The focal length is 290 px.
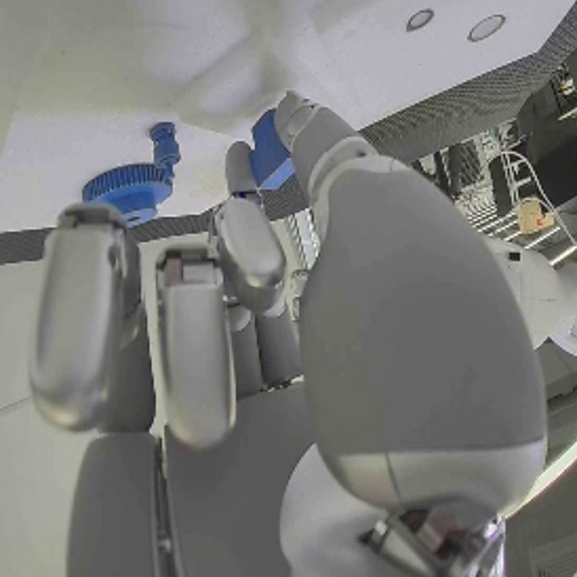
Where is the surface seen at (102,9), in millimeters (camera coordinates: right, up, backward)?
(-55, 59, -54)

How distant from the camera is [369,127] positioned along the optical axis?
241 millimetres

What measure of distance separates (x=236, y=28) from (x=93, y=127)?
0.244ft

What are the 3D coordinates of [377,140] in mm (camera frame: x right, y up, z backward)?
(103, 135, -296)

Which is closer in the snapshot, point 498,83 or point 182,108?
point 182,108

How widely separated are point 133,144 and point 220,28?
0.079 m

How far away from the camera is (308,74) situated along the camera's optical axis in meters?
0.118

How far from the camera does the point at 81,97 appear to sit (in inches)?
3.21

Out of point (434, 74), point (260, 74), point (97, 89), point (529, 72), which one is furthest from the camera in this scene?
point (529, 72)

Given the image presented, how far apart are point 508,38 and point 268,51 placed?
158 millimetres

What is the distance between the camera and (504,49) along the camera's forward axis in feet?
0.423

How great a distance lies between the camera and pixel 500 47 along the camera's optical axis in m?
0.124

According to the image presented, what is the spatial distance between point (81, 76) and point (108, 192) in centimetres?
8.3

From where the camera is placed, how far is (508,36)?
4.36 inches

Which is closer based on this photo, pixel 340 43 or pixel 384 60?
pixel 340 43

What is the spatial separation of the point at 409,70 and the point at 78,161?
0.190 metres

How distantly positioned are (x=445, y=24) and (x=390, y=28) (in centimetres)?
3.1

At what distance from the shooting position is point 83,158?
0.121 meters

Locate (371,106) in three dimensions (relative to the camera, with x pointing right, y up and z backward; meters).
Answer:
(0.060, 0.104, -0.180)

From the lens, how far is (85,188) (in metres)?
0.151

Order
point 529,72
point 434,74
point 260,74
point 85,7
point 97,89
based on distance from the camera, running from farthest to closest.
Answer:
point 529,72 > point 434,74 > point 260,74 > point 97,89 > point 85,7

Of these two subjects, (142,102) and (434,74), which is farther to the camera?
(434,74)

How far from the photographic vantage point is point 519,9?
3.27 inches
